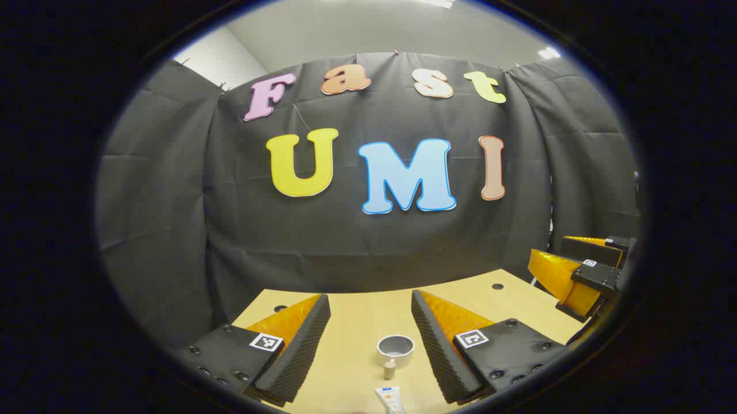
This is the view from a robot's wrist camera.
[request] Checking: how far is the black cloth wall near <375, 242> from my camera right now in cm? Digits only.
[reply] 79.0
[request] Find the distance between the tabletop near <357, 321> and the camera. [cm] Digits only.
[reply] 53.2
[request] What distance is point <239, 249> from the camera at in cm? Digits only.
[reply] 77.7
[request] Okay, point <463, 311> versus point <448, 147>: which one's closer to the camera?
[reply] point <463, 311>
[request] depth from camera for point <435, 142>
[cm] Digits only.
[reply] 75.5
[request] Judge whether point <333, 119> lies more than 100 cm away from the camera. (yes/no)
[reply] no
[request] need distance the tabletop near <357, 321> to point <524, 227>
[cm] Digits only.
[reply] 98.0
